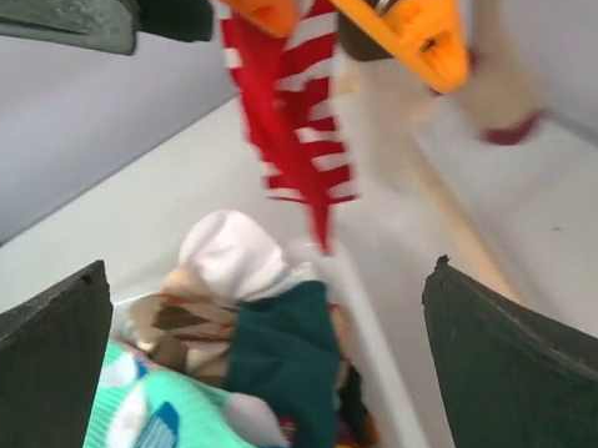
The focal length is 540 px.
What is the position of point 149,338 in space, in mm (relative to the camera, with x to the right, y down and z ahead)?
(-114, 87, 405)

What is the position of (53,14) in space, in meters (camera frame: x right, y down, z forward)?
(-0.071, -0.061, 0.150)

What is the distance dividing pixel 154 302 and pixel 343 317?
152 millimetres

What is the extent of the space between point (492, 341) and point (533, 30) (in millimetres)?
629

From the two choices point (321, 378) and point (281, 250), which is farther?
point (281, 250)

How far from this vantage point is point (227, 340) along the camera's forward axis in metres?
0.40

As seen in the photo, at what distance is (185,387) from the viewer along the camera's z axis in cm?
33.7

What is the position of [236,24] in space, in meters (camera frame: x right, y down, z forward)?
(-0.025, -0.080, 0.212)

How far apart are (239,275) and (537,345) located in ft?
1.29

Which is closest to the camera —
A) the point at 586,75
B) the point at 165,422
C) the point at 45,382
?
the point at 45,382

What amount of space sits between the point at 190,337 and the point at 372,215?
0.28m

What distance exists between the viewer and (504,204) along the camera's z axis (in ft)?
1.90

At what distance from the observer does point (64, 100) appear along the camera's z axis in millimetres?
703

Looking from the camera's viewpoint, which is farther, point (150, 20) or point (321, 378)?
point (321, 378)

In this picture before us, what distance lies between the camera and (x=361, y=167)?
0.65 metres

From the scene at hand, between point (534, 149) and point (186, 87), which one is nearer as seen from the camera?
point (534, 149)

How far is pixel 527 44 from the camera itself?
65.2 centimetres

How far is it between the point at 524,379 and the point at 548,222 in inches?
20.09

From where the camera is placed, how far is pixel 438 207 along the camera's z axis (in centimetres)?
58.8

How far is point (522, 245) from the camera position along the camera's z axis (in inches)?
21.44

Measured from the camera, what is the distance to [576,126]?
62.7cm

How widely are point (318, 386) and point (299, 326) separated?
0.07 m

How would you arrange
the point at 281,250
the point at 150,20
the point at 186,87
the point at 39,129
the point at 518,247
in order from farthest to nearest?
the point at 186,87
the point at 39,129
the point at 518,247
the point at 281,250
the point at 150,20
